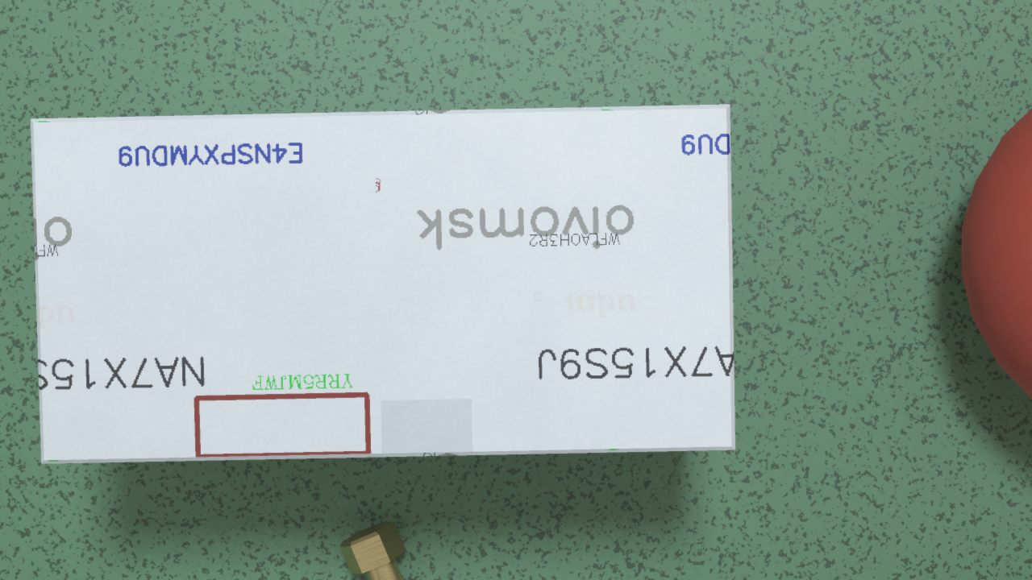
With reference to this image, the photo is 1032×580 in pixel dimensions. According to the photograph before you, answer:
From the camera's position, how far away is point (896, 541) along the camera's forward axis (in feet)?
1.201

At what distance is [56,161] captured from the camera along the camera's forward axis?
0.934ft

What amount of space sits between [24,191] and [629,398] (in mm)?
167

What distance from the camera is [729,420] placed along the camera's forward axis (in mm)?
286

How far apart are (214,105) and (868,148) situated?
158 mm

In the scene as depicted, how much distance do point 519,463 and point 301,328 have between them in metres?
0.097

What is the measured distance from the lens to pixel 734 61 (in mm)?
362

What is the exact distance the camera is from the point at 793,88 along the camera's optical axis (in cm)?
36.2

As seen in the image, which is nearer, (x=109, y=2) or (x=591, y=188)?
(x=591, y=188)

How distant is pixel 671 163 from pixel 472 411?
60 mm

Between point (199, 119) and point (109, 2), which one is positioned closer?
point (199, 119)

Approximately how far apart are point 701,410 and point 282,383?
0.262ft

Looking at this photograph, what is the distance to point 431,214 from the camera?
0.285 metres

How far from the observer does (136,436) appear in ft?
0.939

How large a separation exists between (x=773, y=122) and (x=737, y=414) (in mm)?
71

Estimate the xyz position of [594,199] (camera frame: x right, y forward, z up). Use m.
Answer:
(0.015, 0.285, 0.017)

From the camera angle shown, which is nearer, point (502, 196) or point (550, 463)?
point (502, 196)

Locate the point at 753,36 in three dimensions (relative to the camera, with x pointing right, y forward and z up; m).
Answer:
(0.057, 0.362, 0.061)

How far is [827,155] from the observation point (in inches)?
14.28

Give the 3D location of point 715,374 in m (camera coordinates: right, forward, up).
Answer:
(0.038, 0.286, -0.016)

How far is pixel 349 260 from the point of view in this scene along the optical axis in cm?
28.5
